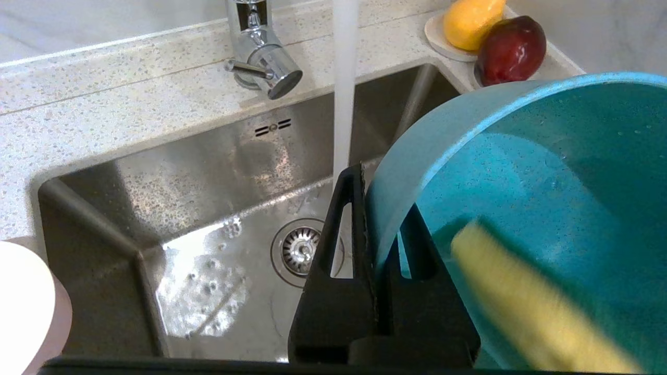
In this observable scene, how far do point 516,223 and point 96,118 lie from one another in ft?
1.452

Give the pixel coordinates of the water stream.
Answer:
(344, 88)

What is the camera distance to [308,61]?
47.5cm

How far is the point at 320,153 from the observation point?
0.527 m

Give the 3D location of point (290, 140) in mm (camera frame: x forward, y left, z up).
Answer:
(479, 61, 75)

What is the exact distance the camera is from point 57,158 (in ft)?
1.190

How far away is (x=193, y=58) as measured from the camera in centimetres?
44.8

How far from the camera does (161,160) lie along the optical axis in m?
0.394

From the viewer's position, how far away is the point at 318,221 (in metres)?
0.575

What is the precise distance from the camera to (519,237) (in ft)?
0.652

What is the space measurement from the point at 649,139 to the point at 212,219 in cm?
50.9

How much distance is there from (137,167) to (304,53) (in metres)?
0.265

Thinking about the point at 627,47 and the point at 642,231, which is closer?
the point at 642,231

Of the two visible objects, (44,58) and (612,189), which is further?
(44,58)

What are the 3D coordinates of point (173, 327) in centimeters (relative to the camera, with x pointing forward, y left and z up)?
(47.1, 22.3, -18.6)

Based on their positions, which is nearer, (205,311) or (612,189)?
(612,189)

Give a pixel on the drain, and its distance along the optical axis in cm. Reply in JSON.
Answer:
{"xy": [302, 250], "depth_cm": 55.0}

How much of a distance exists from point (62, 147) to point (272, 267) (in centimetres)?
30.8

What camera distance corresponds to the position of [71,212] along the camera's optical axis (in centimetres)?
37.4
